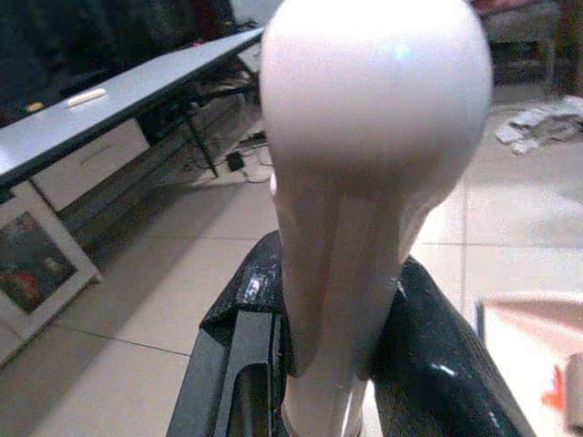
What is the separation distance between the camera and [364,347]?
0.220ft

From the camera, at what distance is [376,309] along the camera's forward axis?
61 millimetres

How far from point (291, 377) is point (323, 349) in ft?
0.051

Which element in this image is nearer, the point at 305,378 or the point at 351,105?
the point at 351,105

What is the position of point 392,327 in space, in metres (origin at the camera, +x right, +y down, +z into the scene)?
(0.017, 0.019, 0.065)

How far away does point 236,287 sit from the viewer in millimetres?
69

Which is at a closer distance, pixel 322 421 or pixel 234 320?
pixel 234 320

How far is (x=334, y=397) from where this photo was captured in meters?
0.080

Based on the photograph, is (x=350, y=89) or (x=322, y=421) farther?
(x=322, y=421)

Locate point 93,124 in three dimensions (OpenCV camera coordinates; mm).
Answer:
(-435, -206, 798)

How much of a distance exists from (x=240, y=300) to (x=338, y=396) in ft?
0.113

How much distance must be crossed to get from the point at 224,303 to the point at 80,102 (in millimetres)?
1246

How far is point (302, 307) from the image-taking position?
0.206 ft

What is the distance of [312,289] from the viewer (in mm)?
59

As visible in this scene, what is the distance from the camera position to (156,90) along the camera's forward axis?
3.003ft

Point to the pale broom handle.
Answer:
(350, 272)

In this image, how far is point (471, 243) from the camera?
104.1 centimetres
